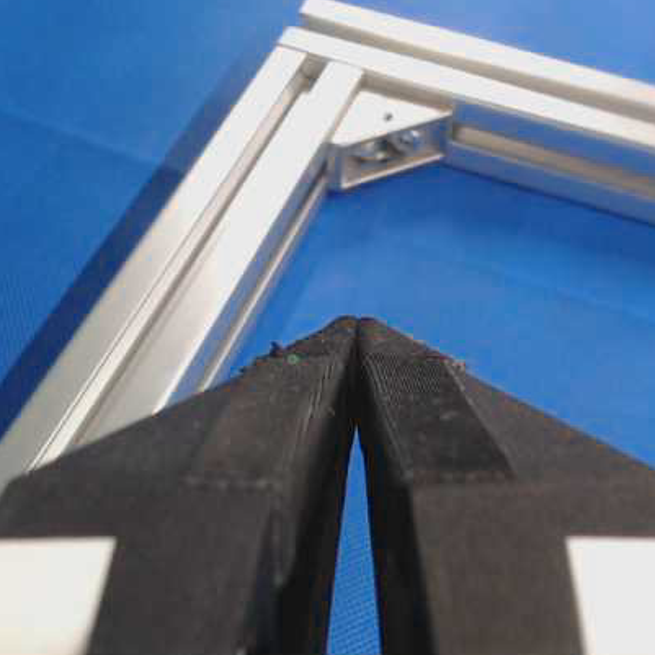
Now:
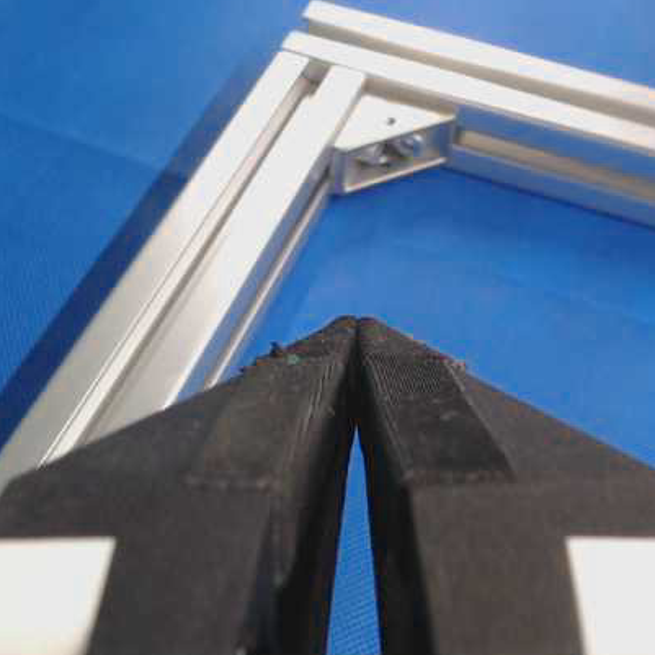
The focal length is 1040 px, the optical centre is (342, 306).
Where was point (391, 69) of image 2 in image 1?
[389, 65]
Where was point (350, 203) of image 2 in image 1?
[347, 199]
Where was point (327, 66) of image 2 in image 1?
[324, 61]
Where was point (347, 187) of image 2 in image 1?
[344, 183]
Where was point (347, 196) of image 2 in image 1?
[344, 193]
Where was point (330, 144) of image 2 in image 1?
[327, 140]
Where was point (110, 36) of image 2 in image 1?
[106, 33]
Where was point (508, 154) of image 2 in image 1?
[506, 151]
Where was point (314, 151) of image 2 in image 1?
[311, 147]
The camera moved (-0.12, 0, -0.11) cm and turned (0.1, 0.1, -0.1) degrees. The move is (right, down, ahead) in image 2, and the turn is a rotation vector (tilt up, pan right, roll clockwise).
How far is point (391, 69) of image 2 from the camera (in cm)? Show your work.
Same point in image 1: (389, 65)
Lens distortion: small
Corrected for the turn = (389, 65) rotated by (-0.1, -0.1, 0.1) degrees = (388, 67)
Disparity in x = 388 - 391 = -3 px, too small to triangulate
Estimated depth ~ 30.2 cm
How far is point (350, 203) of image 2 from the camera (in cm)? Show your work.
Same point in image 1: (347, 199)
Lens distortion: small
Corrected for the turn = (347, 199) rotated by (-0.1, -0.1, 0.1) degrees = (345, 201)
Disparity in x = 345 - 350 = -5 px, too small to triangulate
Estimated depth ~ 30.1 cm
